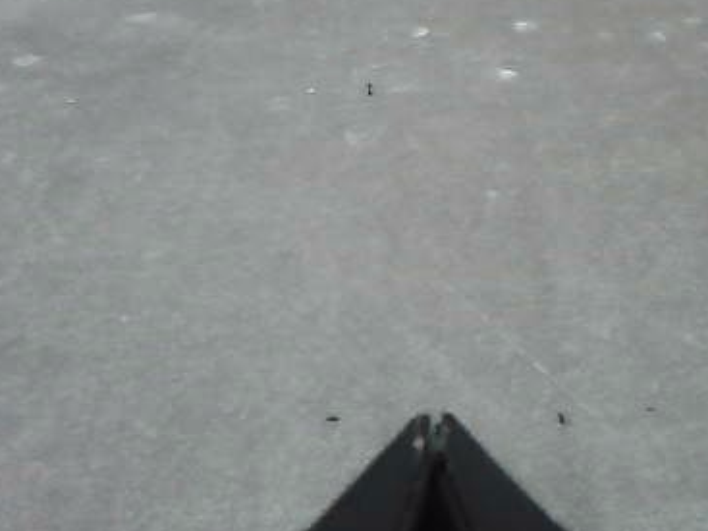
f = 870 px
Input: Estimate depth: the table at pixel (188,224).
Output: The camera is 38.9 cm from the table at pixel (188,224).
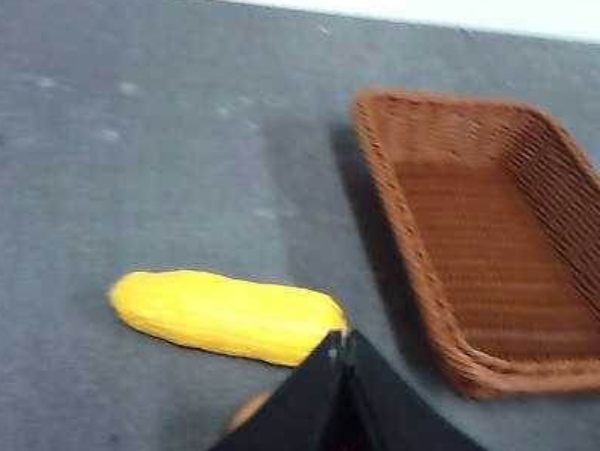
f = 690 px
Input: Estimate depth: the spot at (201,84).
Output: The camera is 63.6 cm from the spot at (201,84).
